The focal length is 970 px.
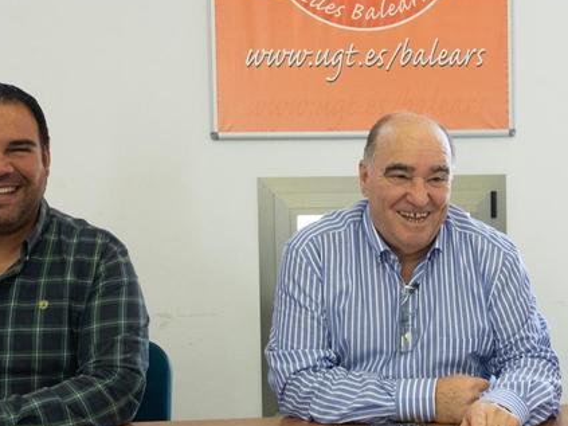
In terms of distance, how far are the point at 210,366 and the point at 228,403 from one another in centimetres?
13

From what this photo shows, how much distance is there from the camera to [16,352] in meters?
2.17

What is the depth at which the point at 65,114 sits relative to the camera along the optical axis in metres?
3.06

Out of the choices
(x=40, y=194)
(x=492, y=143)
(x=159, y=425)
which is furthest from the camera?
(x=492, y=143)

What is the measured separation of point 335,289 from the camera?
2216 mm

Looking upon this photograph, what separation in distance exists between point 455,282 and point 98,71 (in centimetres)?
138

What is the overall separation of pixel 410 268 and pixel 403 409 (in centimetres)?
51

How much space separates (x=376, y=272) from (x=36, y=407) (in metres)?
0.79

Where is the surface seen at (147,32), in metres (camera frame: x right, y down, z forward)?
(-0.40, -0.54, 3.03)

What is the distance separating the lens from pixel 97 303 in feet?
7.05

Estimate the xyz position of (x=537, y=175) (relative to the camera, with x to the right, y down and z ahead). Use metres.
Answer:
(0.80, -0.12, 3.00)

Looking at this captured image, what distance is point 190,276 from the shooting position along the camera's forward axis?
10.1ft

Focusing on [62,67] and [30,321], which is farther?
[62,67]

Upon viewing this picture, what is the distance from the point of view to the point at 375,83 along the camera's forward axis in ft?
9.85

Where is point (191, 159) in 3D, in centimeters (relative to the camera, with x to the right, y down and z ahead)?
(-27, -16, 305)

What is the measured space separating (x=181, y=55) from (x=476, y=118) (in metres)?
0.92

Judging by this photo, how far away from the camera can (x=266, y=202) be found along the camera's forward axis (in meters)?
3.04

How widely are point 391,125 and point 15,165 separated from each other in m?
0.84

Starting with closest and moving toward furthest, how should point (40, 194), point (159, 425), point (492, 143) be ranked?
1. point (159, 425)
2. point (40, 194)
3. point (492, 143)

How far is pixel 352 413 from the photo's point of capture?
6.19 feet

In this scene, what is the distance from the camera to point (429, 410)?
72.9 inches

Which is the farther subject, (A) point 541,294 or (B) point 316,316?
(A) point 541,294

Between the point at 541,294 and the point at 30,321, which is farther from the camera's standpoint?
the point at 541,294
